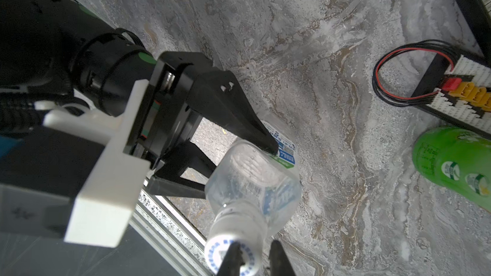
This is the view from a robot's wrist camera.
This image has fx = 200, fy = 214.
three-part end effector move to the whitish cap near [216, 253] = 2.1 centimeters to the left, 0.2 centimeters down and 0.1 centimeters forward
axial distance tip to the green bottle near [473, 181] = 8.6 centimeters
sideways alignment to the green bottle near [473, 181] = 19.7 centimeters to the right
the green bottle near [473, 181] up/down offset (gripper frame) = 2.5 centimeters down
